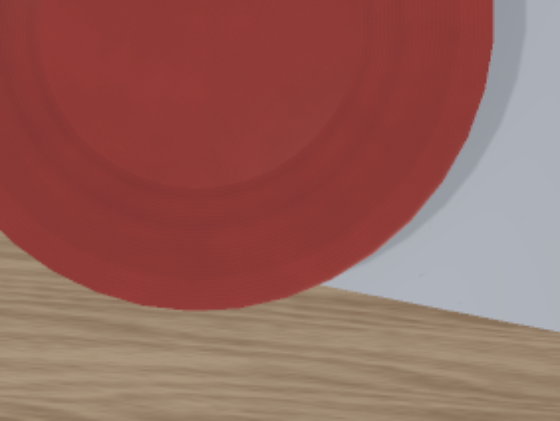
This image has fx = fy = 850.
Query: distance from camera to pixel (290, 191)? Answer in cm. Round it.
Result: 37
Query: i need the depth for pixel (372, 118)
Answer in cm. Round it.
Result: 37
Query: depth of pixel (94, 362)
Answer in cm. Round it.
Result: 39
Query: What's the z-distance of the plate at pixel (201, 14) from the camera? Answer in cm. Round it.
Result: 35
